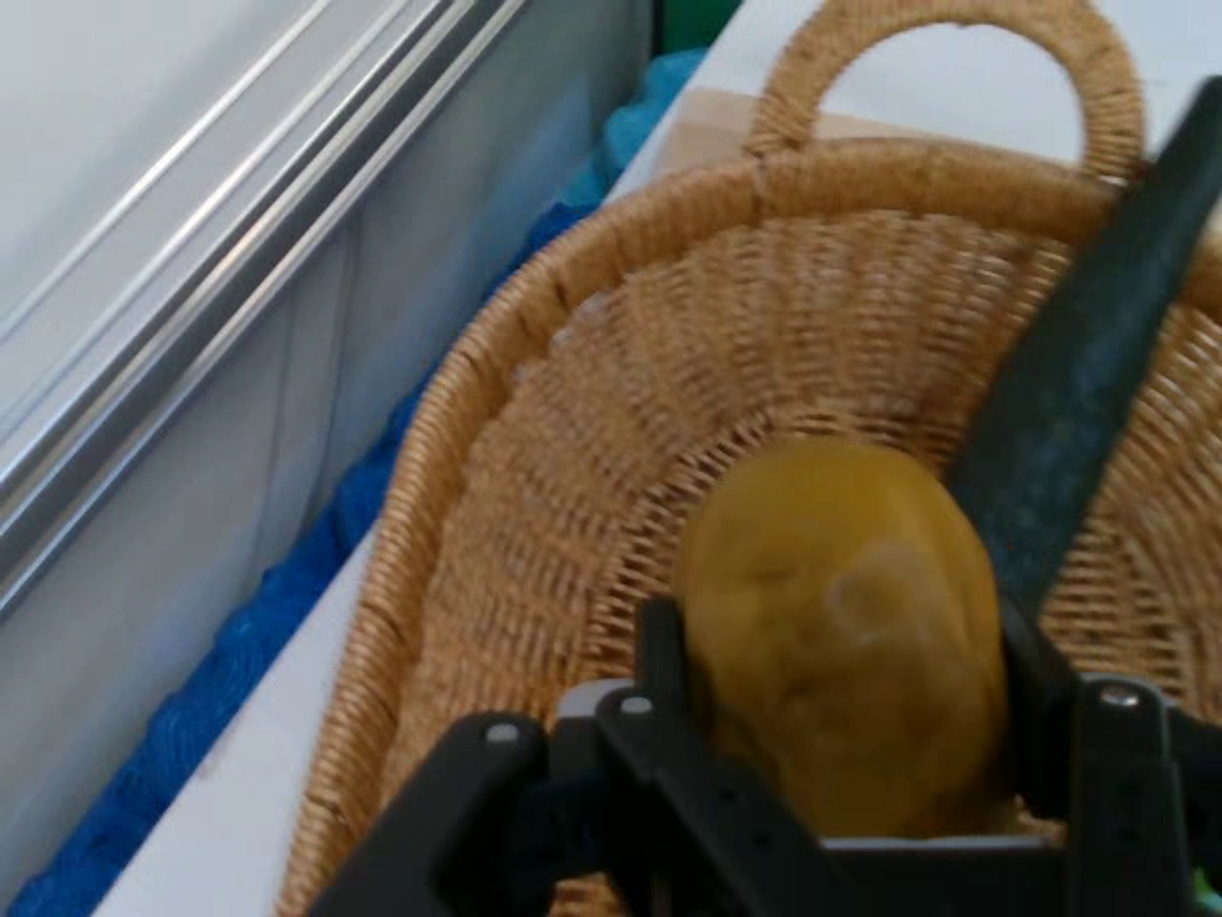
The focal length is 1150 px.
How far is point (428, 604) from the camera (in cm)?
30.7
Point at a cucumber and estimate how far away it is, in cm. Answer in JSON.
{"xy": [1087, 384], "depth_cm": 29.1}
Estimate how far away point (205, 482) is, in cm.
49.0
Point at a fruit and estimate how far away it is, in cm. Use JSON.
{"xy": [844, 640], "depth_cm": 14.8}
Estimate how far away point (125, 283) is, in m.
0.410
